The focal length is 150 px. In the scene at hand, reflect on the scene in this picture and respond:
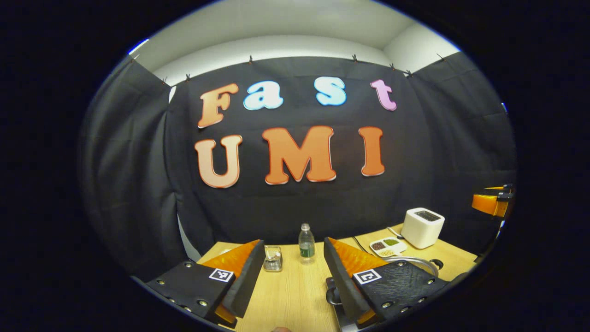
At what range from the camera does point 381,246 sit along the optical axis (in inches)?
19.69

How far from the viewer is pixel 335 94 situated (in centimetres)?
73.4

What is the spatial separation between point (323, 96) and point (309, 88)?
0.336ft

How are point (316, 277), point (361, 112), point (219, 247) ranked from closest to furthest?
1. point (316, 277)
2. point (219, 247)
3. point (361, 112)

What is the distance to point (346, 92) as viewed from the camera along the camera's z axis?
0.73 metres

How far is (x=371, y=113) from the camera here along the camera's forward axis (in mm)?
722

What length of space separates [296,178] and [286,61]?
2.964ft

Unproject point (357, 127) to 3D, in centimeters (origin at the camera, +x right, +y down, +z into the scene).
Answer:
(34.5, -25.1, 72.2)

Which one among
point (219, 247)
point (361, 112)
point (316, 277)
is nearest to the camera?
point (316, 277)

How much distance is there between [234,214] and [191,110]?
2.704 ft

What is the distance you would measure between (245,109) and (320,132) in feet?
1.42

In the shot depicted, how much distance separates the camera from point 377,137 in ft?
2.34

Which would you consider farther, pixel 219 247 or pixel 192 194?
pixel 192 194

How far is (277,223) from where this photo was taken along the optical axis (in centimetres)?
77.2

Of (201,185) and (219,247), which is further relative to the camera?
(201,185)

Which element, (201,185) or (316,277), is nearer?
(316,277)

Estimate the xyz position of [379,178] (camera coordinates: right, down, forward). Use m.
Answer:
(0.481, 0.065, 0.733)

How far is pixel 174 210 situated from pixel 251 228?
1.735 feet

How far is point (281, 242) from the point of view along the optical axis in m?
0.79

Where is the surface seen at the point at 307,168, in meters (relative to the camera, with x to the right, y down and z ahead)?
(0.067, -0.003, 0.741)

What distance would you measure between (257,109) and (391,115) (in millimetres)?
803

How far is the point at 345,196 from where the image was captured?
74.6 cm

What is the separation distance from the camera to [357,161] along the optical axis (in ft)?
2.39
